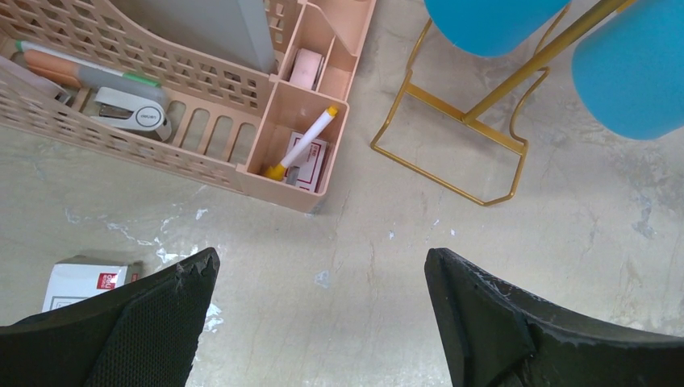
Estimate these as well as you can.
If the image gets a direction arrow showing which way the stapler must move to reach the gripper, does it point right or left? right
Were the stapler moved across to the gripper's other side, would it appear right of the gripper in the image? yes
